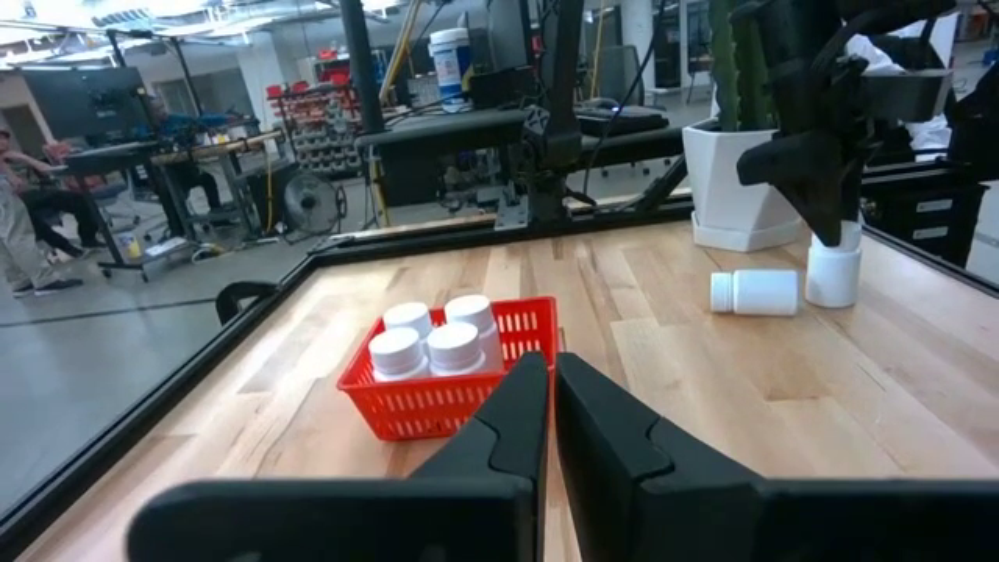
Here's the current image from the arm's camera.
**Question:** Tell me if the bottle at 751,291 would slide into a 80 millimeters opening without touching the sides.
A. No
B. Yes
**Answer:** B.

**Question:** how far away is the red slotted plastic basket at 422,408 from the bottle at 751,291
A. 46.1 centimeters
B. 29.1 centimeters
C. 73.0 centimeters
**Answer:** B.

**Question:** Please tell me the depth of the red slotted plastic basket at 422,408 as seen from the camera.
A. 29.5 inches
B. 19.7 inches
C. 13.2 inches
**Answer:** C.

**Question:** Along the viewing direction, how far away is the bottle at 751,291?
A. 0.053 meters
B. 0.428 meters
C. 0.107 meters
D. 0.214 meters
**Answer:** B.

